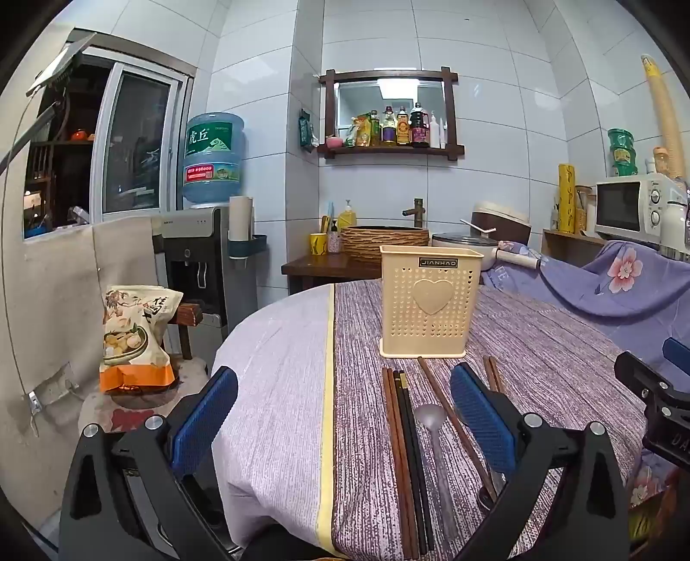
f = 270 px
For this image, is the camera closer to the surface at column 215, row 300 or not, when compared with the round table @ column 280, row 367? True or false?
False
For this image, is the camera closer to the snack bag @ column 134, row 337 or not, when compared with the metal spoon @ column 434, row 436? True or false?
False
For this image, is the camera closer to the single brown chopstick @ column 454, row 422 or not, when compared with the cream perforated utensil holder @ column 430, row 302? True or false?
True
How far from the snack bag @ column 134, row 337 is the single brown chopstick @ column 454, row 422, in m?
0.545 meters
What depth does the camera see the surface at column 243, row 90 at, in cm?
93.7 centimeters
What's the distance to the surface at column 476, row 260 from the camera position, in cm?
31.8 centimeters
